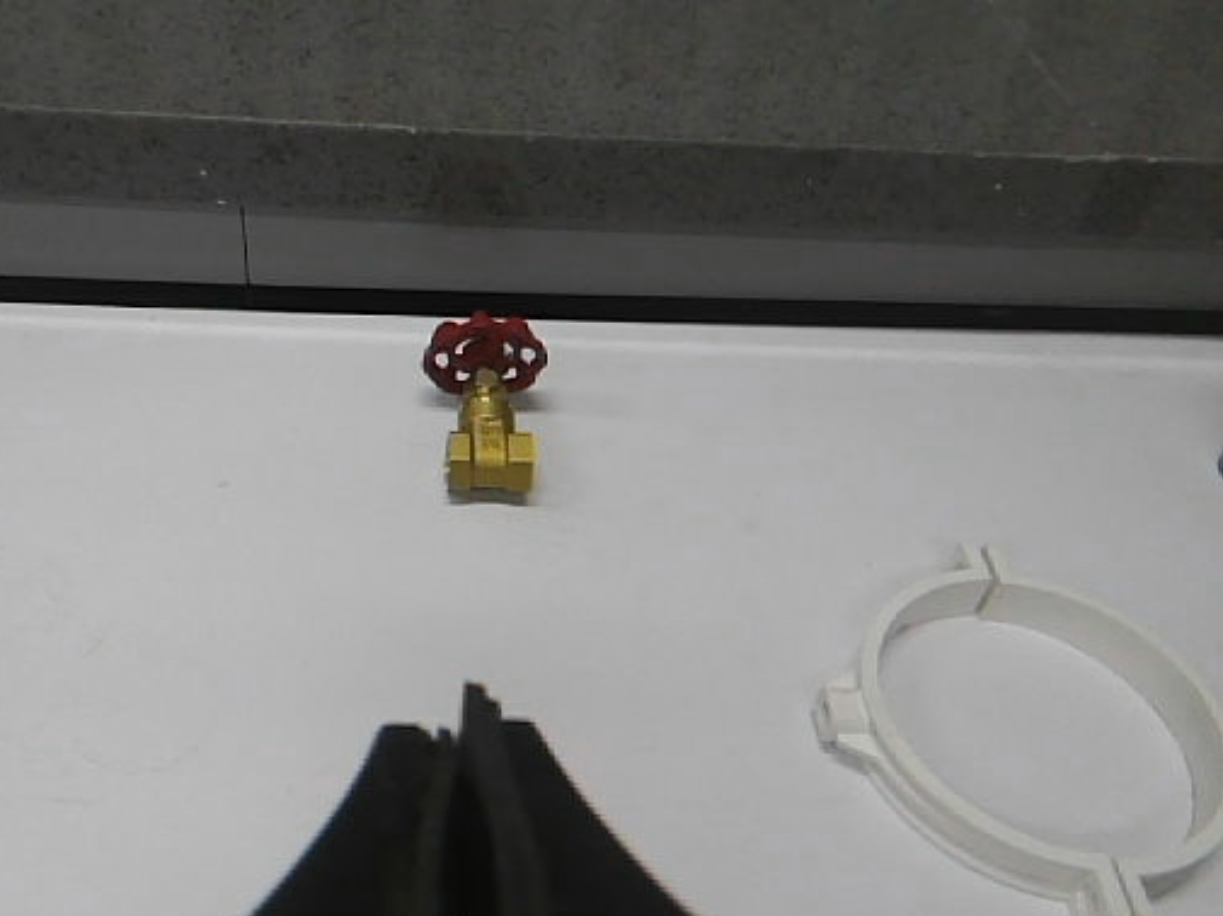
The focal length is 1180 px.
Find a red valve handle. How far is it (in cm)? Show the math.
Position in the image: (502, 345)
Edge pixels: (424, 354), (545, 349)
Apparent size = √((545 − 424)² + (354 − 349)²) = 121 px
Actual size ≈ 5.1 cm
Distance = focal length × actual size / apparent size = 1180 × 5.1 / 121 = 49.7 cm
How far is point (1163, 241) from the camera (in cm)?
54.5
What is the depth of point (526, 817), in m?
0.100
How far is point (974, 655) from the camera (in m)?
0.439
